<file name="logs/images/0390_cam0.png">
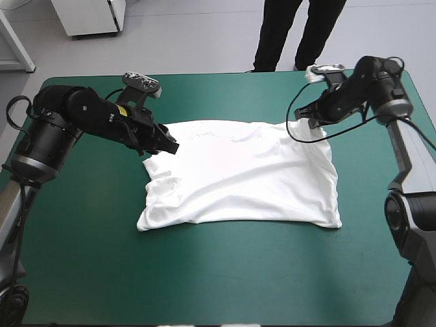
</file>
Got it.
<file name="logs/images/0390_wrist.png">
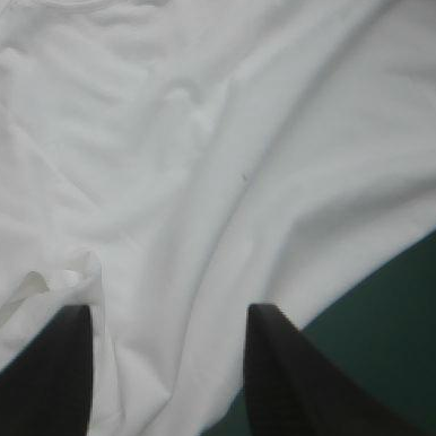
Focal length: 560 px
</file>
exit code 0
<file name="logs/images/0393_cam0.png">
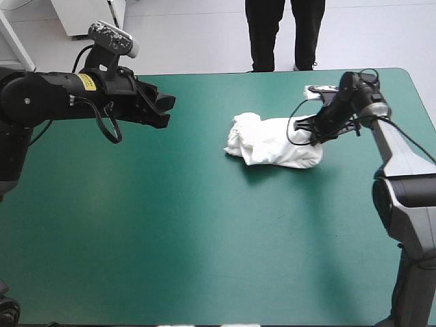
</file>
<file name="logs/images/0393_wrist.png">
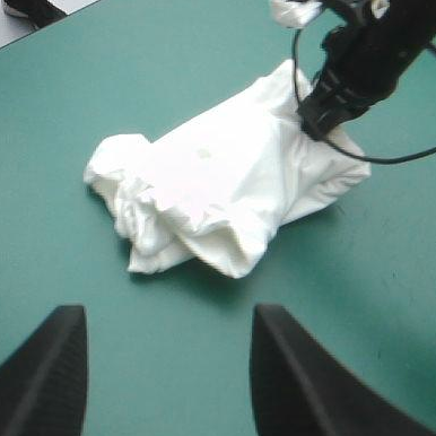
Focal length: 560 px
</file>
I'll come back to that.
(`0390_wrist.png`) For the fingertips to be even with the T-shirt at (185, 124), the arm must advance 27.2 cm.
